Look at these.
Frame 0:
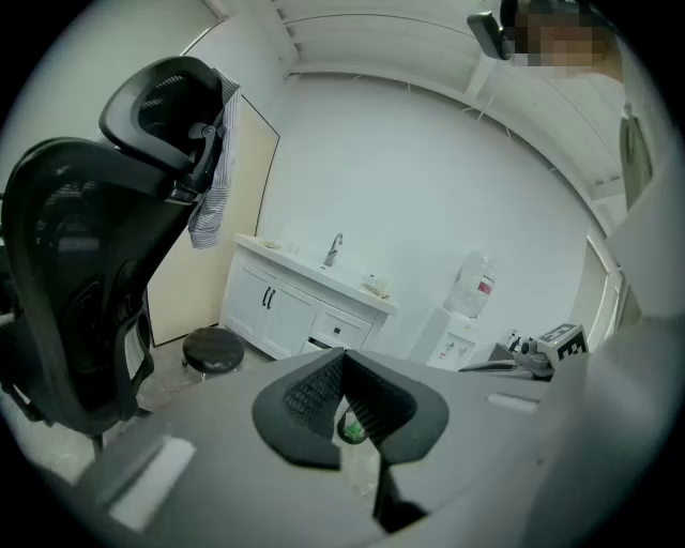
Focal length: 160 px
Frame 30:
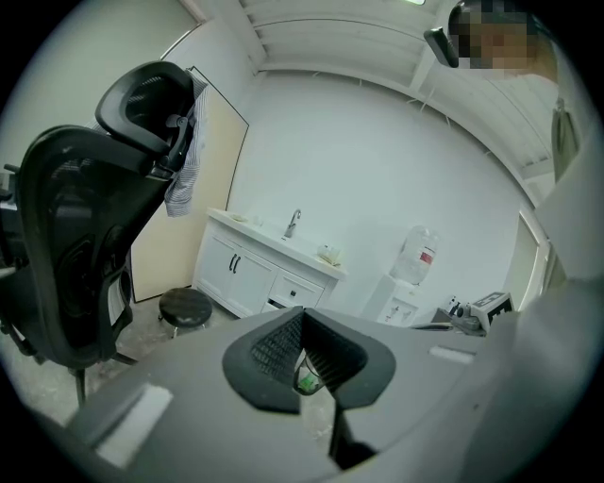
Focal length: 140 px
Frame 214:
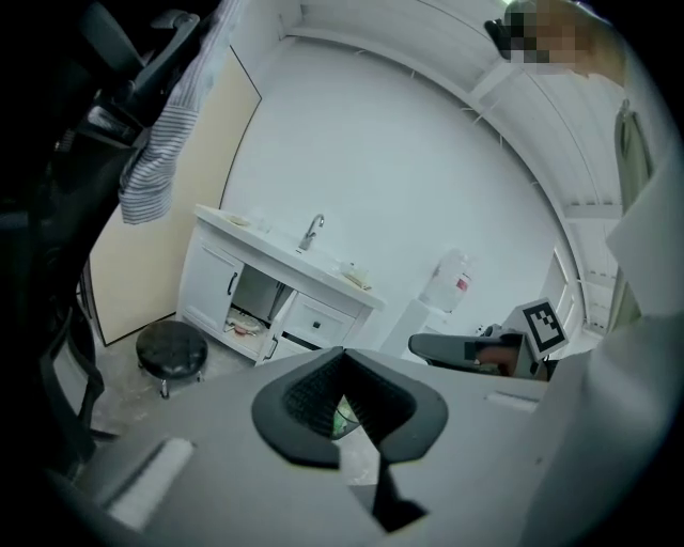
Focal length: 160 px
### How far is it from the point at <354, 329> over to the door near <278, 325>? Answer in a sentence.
The segment joining the point at <354, 329> and the door near <278, 325> has a length of 15.8 in.

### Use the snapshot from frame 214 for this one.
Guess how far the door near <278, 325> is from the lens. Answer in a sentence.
The distance from the camera to the door near <278, 325> is 18.0 in.

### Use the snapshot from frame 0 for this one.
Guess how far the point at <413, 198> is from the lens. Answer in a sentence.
In camera coordinates, the point at <413, 198> has a depth of 44.1 in.

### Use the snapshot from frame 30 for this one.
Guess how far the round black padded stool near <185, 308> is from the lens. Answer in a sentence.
Relative to the camera, the round black padded stool near <185, 308> sits at a depth of 26.0 in.

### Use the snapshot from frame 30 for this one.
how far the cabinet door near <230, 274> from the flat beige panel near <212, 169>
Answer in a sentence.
A string stretched from the cabinet door near <230, 274> to the flat beige panel near <212, 169> would measure 38.2 in.

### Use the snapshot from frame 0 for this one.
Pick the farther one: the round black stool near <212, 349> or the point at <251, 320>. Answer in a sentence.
As for the round black stool near <212, 349> and the point at <251, 320>, the farther away is the point at <251, 320>.

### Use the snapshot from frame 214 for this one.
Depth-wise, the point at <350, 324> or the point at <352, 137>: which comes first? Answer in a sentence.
Comparing the point at <350, 324> and the point at <352, 137>, the smaller distance from the camera belongs to the point at <350, 324>.

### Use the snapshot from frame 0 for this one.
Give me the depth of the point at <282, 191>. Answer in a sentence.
From the lens, the point at <282, 191> is about 51.7 in away.

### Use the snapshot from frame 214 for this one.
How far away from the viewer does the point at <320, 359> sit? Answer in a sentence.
Looking through the camera, the point at <320, 359> is about 3.5 in away.

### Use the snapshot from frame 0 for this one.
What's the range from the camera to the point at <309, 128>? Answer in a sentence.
The range from the camera to the point at <309, 128> is 48.6 in.

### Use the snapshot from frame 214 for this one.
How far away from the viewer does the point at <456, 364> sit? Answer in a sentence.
In camera coordinates, the point at <456, 364> has a depth of 5.5 in.

